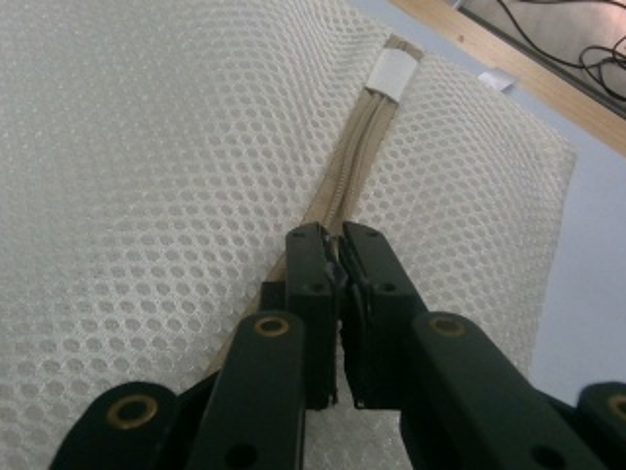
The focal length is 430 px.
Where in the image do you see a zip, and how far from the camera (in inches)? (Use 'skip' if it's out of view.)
<360, 147>, 5 inches
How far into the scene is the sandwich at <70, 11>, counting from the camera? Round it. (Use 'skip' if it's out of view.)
skip
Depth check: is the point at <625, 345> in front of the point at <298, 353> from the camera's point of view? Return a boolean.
false
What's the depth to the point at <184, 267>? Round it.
It's about 4 inches away.
